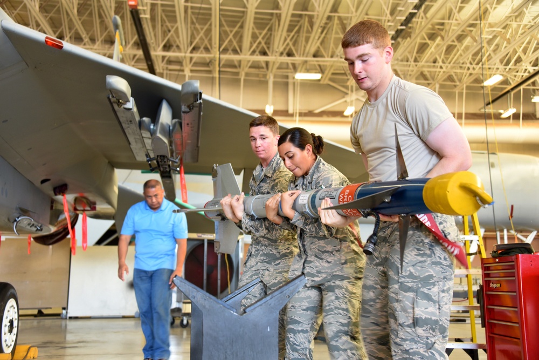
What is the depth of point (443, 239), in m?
1.911
